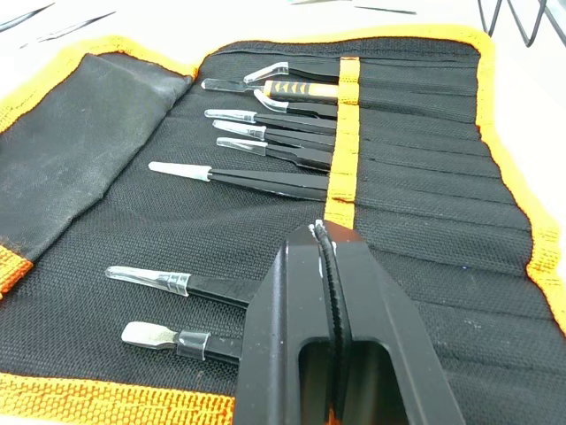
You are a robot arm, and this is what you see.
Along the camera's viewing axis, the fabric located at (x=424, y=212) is 125 mm out.
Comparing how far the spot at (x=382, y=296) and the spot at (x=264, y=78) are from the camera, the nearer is the spot at (x=382, y=296).
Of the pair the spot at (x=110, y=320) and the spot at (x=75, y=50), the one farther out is the spot at (x=75, y=50).
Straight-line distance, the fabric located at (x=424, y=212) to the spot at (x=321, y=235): 55 mm.
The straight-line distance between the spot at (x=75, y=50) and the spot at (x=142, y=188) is 96 mm.
